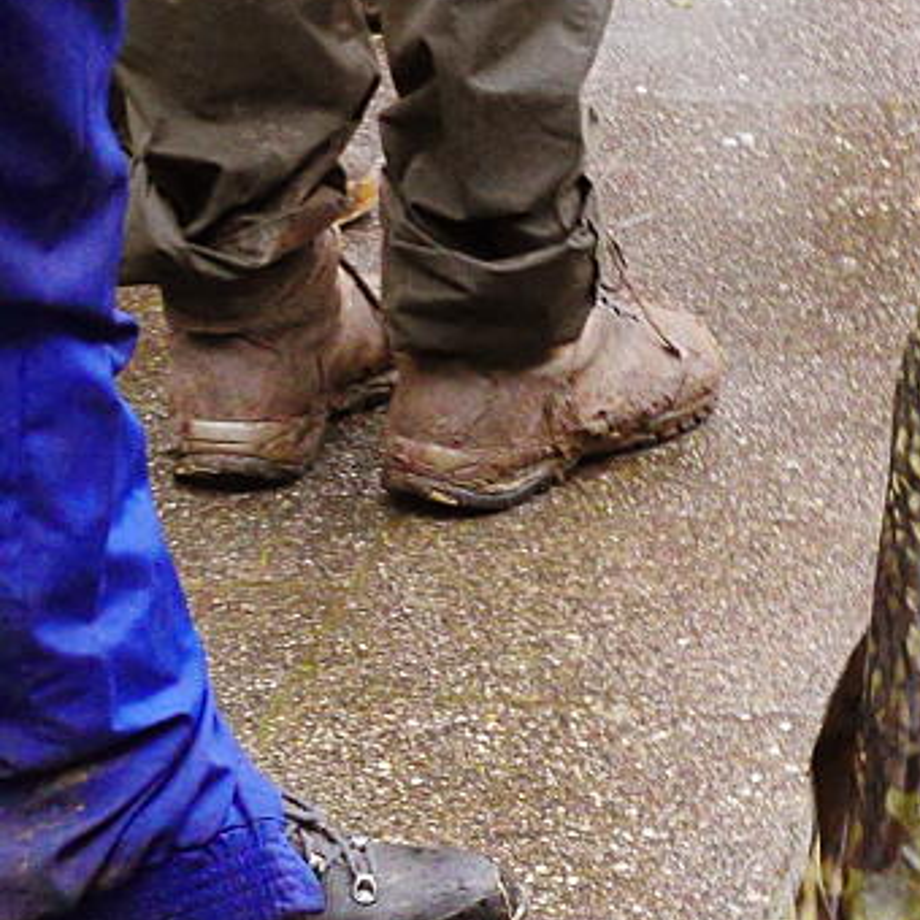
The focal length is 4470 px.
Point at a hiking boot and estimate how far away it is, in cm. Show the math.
Pixel: (547, 407)
Edges: (382, 466), (718, 347)
Span in pixels = √((718 - 382)² + (466 - 347)²) = 356 px
Physical span ≈ 24.7 cm
Distance from the camera = focal length × physical span / span in pixels = 4470 × 24.7 / 356 = 310.1 cm
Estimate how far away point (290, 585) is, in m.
2.97
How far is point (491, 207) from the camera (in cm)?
300.3
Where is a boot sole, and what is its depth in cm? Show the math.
Pixel: (531, 474)
Edges: (396, 499), (715, 401)
Span in pixels = √((715 - 396)² + (499 - 401)²) = 334 px
Physical span ≈ 22.8 cm
Distance from the camera = focal length × physical span / span in pixels = 4470 × 22.8 / 334 = 305.1 cm
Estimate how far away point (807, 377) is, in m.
3.27
